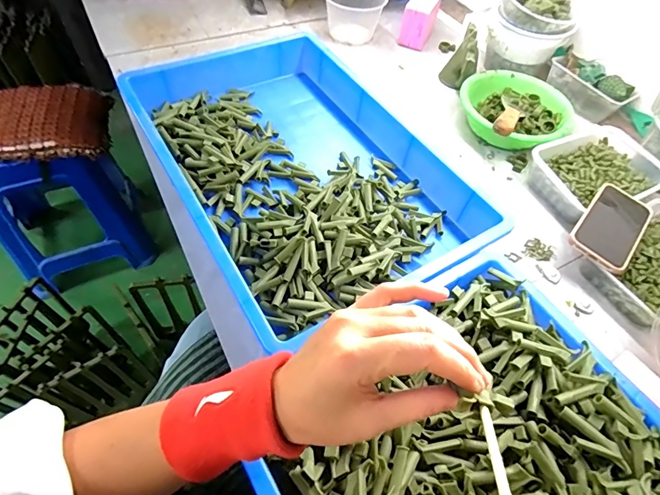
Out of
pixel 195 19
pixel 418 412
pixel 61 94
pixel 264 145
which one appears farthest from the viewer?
pixel 61 94

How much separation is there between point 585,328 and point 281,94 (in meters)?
0.650

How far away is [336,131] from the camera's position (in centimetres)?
73.0

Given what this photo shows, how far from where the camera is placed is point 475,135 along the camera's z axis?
76.2 cm

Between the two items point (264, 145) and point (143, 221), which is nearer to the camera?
point (264, 145)

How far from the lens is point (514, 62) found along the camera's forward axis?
84.6cm

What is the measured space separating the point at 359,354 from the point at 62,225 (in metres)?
1.626

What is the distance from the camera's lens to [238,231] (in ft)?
1.798

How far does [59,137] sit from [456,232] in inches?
39.27

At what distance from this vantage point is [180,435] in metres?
0.263

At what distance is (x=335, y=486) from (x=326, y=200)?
0.366 metres

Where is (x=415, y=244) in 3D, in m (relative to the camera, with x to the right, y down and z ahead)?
(0.122, -0.004, 0.568)

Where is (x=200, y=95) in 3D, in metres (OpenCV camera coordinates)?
(-0.235, -0.275, 0.717)

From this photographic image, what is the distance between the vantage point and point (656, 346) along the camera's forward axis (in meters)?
0.491

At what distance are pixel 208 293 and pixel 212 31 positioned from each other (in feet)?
2.250

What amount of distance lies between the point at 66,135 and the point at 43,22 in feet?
2.911

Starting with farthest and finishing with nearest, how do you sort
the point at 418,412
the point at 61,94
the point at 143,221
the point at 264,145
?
1. the point at 143,221
2. the point at 61,94
3. the point at 264,145
4. the point at 418,412

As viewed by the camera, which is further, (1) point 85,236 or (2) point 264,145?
(1) point 85,236

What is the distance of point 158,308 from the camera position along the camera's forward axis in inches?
53.30

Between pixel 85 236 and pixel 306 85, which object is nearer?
pixel 306 85

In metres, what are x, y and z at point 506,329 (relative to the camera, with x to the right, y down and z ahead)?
(0.197, 0.092, 0.442)

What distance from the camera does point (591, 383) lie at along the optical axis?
39.7 centimetres

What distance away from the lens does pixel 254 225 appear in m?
0.551
